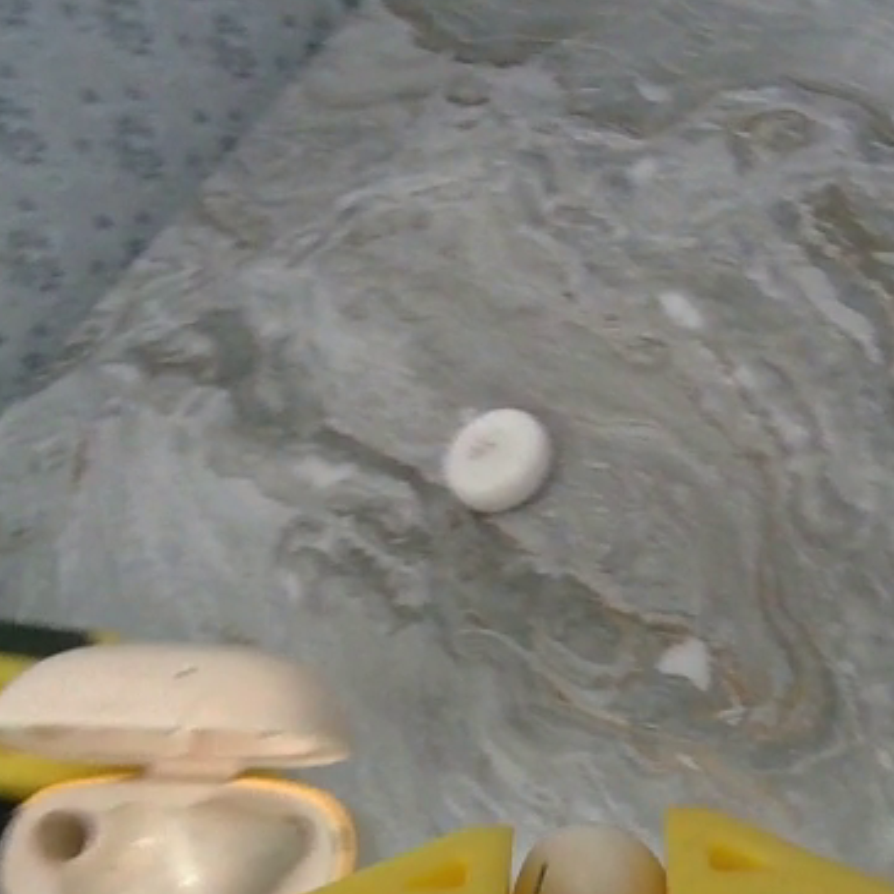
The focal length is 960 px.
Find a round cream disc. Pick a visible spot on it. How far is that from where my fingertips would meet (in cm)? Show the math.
Where the fingertips would meet: pixel (584, 867), depth ≈ 9.3 cm
Round cream disc: pixel (500, 459), depth ≈ 41.7 cm
Ahead = object depth − fingertip depth = 41.7 − 9.3 = 32.4 cm
Right of the fingertips ≈ -3.3 cm
Down from the fingertips ≈ -5.6 cm
Straight-line distance = √(ahead² + right² + down²) = √(32.4² + (-3.3)² + (-5.6)²) = 33.0 cm
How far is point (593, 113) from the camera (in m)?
0.565
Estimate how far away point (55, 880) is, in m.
0.136
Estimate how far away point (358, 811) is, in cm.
37.2
